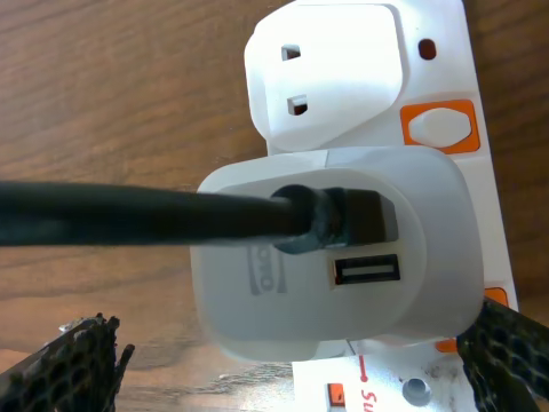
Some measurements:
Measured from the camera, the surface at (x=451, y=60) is 11 cm away.
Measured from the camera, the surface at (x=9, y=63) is 21 cm away.
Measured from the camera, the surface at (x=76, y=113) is 19 cm away.
